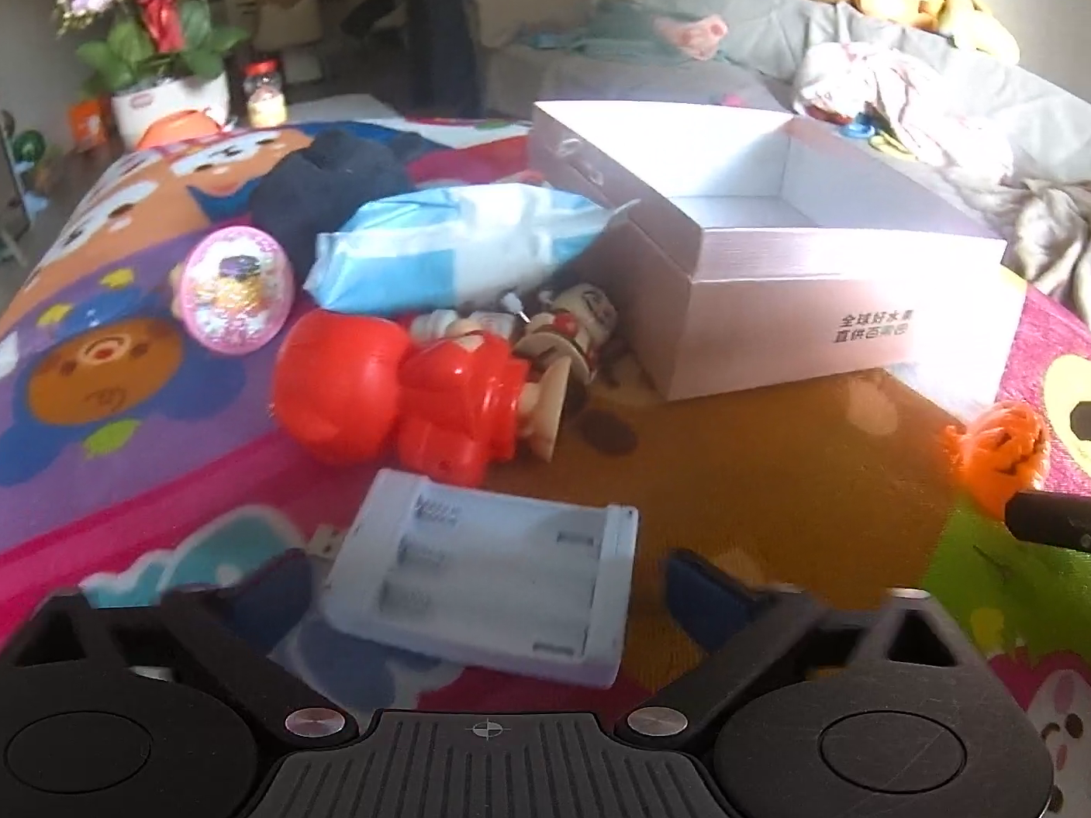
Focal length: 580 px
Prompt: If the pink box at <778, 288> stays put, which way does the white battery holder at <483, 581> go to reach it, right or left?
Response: right

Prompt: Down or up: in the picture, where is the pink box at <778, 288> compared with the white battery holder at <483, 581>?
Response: up

